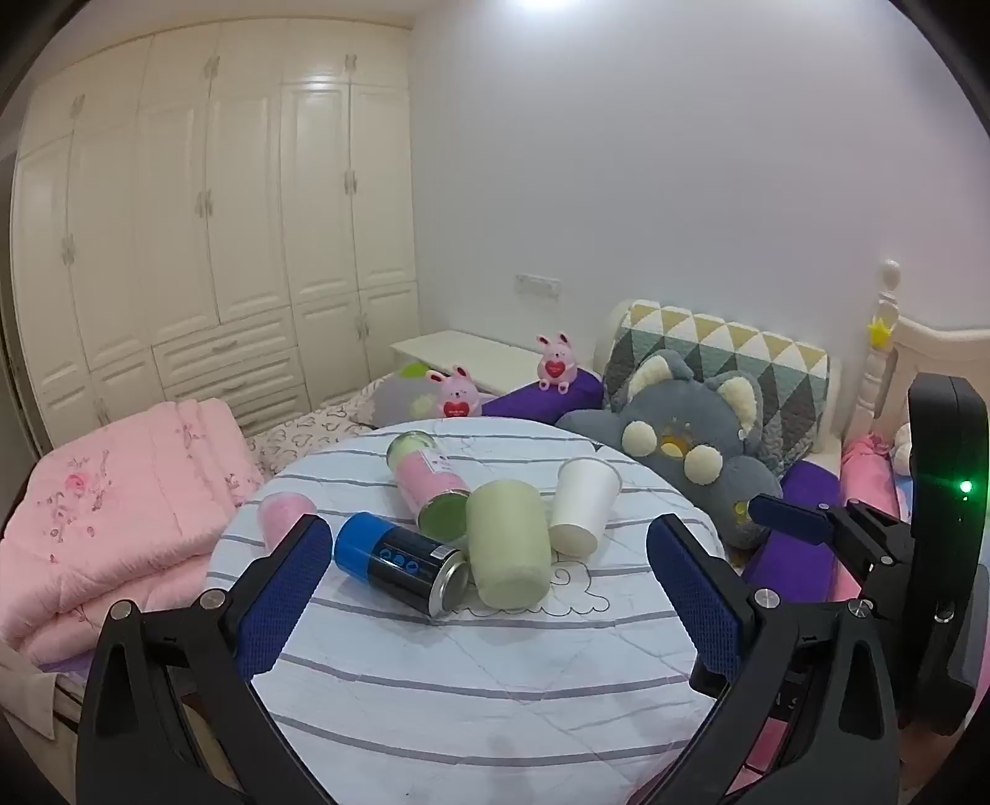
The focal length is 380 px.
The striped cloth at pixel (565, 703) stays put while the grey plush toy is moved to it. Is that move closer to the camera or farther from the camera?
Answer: closer
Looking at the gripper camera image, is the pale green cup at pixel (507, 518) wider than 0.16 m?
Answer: no
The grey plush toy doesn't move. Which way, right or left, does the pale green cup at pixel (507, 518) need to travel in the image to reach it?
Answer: right
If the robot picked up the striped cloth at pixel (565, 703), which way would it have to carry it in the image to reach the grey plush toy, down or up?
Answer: up
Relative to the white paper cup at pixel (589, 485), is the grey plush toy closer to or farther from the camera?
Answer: farther
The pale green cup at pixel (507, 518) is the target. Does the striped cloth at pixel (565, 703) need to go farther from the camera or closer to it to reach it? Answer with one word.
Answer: farther
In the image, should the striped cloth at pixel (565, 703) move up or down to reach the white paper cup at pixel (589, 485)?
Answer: up
